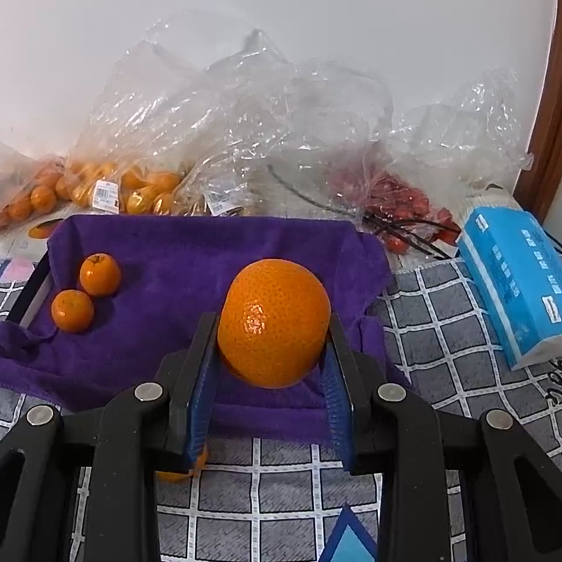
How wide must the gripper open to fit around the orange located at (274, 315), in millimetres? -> roughly 30 mm
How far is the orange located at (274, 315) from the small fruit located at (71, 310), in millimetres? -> roughly 268 mm
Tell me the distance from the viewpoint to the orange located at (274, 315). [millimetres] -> roughly 96 mm
